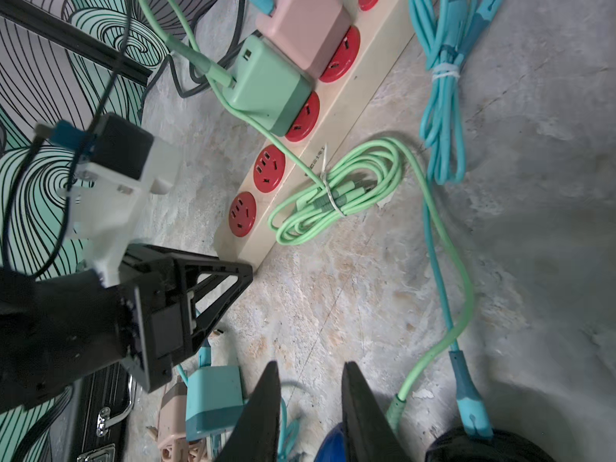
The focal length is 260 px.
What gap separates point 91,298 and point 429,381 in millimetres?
198

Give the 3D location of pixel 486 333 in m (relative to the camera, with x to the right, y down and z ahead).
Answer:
(0.088, 0.047, 0.128)

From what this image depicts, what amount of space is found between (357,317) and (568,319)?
0.101 m

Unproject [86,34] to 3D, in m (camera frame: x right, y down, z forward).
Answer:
(-0.443, -0.365, 0.510)

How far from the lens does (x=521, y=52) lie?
13.2 cm

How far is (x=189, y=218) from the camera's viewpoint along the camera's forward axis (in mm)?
344

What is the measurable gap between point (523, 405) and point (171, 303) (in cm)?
19.7

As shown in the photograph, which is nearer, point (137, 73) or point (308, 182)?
point (308, 182)

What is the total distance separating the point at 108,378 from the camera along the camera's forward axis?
1.230ft

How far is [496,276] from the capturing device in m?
0.128

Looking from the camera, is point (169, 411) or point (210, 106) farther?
point (210, 106)

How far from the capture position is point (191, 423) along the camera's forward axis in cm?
20.4

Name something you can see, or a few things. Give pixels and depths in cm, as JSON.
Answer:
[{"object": "blue shaver", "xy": [330, 443], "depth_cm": 14.7}, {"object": "black shaver", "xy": [491, 445], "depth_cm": 10.4}, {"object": "teal plug", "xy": [470, 416], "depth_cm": 11.1}, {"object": "cream power strip", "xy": [330, 131], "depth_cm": 18.0}, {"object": "green charger", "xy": [270, 87], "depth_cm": 15.8}]

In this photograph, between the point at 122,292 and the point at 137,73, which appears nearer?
the point at 122,292

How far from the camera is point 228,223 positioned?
233 millimetres

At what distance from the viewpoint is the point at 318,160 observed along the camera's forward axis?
0.623 ft

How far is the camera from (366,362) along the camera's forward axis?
0.165 m

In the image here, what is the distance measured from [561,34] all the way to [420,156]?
3.09 inches
